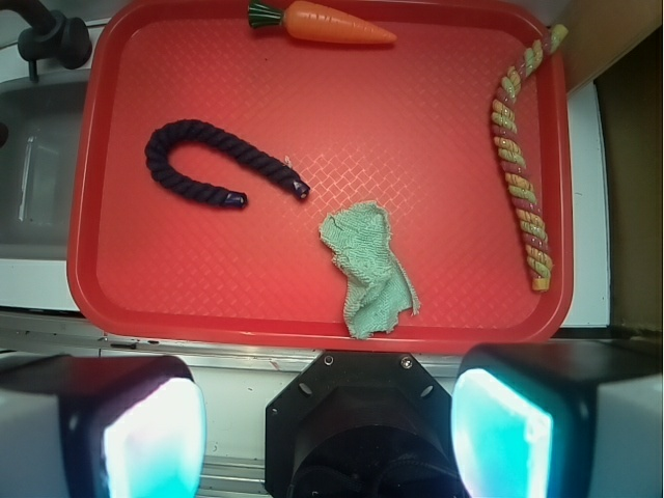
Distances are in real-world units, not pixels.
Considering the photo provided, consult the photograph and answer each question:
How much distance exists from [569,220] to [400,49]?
0.679 feet

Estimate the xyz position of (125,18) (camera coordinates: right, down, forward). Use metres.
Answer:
(-0.176, -0.218, 0.293)

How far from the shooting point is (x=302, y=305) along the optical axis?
284 millimetres

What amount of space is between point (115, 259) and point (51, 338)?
0.10 m

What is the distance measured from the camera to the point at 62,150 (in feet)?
1.02

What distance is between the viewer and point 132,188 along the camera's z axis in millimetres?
291

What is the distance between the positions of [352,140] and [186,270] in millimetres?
179

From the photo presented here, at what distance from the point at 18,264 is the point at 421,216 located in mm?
376

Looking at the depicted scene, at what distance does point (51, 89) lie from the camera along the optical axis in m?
0.31

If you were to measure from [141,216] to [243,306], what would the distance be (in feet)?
0.39

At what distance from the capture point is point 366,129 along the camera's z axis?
0.965 feet

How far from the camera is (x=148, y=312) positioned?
0.937 ft

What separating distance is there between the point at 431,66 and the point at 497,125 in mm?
78

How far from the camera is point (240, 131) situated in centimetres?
29.4

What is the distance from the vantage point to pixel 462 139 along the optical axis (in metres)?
0.29

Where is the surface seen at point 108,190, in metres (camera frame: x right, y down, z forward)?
(-0.181, -0.056, 0.292)

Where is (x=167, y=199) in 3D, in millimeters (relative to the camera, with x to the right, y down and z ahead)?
(-127, -47, 291)

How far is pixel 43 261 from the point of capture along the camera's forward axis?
304 mm
